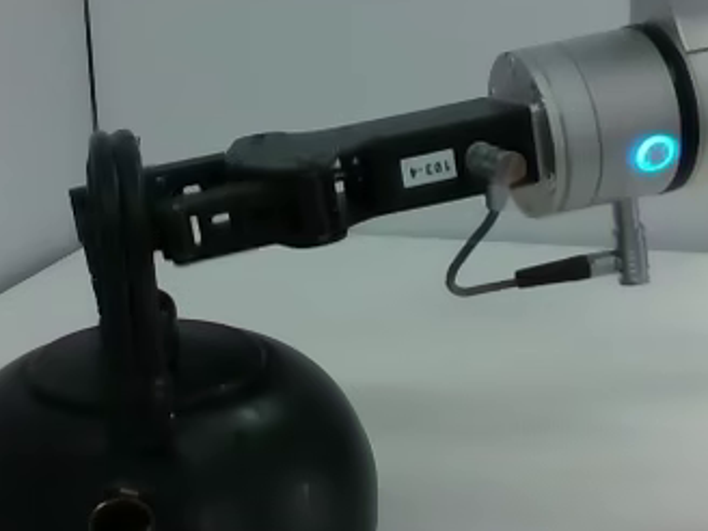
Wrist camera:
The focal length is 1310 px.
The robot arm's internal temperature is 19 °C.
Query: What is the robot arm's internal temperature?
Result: The robot arm's internal temperature is 19 °C.
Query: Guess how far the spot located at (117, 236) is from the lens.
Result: About 0.362 m
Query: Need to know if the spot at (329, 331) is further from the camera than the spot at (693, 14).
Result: Yes
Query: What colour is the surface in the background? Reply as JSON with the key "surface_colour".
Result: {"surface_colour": "white"}
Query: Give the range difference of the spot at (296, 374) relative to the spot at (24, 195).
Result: About -0.420 m
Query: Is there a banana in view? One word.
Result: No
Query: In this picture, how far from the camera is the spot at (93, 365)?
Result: About 0.386 m
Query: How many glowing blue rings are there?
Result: Just one ring
